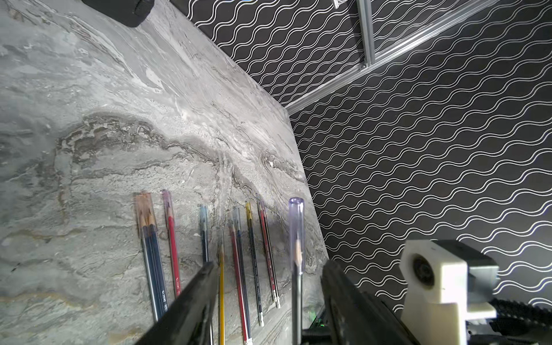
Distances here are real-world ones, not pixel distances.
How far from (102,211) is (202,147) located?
17.6cm

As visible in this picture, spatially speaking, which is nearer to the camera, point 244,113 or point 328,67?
point 244,113

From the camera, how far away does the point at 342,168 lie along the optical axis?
79.3cm

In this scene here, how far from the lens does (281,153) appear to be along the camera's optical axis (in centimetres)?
67.4

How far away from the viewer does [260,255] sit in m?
0.389

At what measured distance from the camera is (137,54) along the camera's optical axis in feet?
0.969

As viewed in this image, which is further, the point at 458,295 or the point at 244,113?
the point at 244,113

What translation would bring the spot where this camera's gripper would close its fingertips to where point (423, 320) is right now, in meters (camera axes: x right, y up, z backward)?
(0.120, -0.066, -0.057)

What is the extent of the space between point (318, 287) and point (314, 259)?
7.2 centimetres

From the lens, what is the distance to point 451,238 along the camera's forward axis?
0.587 meters

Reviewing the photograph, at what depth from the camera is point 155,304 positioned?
20.8 cm

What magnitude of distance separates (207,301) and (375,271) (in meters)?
0.769

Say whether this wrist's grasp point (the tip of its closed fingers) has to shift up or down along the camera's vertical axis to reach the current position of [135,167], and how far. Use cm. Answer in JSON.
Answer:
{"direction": "up", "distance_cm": 4.5}

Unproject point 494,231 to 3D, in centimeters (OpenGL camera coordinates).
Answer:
(62.9, -17.9, -54.4)

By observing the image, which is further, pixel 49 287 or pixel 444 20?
pixel 444 20

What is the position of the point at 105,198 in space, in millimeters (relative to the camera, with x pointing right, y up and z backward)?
(-174, -35, -202)

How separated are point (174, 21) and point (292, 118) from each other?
642mm

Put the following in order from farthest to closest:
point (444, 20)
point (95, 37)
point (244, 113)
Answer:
point (444, 20), point (244, 113), point (95, 37)

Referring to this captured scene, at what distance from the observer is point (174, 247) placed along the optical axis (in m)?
0.246

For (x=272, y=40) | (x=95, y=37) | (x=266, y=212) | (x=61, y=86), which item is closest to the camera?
(x=61, y=86)

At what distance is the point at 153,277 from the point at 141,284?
13mm

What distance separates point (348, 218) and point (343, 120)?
1.261 feet

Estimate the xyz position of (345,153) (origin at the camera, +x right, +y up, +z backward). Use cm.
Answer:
(30.6, 4.0, -79.9)

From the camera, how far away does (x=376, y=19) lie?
62.5cm

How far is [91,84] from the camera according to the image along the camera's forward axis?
227 mm

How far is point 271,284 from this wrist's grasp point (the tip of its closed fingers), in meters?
0.342

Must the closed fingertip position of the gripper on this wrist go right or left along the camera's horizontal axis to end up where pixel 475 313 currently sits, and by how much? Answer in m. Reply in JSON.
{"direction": "right", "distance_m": 0.132}
